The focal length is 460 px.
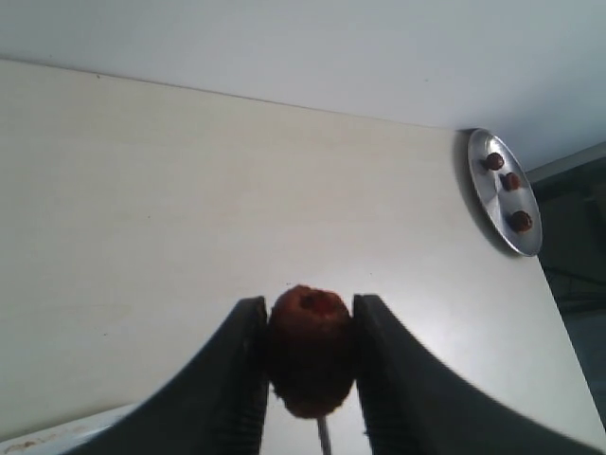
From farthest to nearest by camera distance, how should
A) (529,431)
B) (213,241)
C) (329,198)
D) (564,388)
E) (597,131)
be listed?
(597,131), (564,388), (329,198), (213,241), (529,431)

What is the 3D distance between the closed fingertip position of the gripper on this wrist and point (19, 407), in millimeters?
180

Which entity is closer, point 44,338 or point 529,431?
point 529,431

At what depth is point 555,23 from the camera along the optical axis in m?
0.444

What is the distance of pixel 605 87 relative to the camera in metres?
0.707

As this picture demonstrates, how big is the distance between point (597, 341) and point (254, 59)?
2113 millimetres

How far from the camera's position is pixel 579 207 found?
3014 mm

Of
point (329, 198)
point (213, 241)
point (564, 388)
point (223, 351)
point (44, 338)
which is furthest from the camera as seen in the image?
point (564, 388)

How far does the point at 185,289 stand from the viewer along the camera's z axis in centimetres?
30.2

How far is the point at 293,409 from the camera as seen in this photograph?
0.107 meters

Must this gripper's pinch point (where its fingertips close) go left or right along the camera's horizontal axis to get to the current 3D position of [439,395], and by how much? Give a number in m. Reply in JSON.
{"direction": "right", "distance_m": 0.020}

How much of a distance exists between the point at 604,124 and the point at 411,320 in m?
0.780

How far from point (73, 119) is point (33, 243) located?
0.083 m

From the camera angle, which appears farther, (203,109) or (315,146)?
(315,146)

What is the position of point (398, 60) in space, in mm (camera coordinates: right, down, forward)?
(87, -132, 423)

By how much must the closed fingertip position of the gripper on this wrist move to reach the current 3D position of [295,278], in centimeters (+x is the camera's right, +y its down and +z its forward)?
(-0.6, 2.6, 25.2)

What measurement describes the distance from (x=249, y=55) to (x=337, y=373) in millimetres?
289

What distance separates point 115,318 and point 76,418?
53 millimetres

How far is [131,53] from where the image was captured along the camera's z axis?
30.7cm

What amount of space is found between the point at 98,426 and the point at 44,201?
12.3 cm

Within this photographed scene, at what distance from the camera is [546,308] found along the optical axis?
68.7cm

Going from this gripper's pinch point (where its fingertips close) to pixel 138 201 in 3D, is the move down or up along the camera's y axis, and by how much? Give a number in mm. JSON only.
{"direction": "up", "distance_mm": 35}

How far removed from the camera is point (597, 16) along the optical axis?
461 mm

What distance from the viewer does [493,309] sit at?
1.896ft

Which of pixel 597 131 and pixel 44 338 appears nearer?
pixel 44 338

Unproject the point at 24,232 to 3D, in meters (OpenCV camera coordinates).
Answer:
(-0.147, 0.014, 0.250)

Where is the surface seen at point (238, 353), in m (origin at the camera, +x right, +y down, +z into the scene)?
(-0.012, 0.028, 0.088)
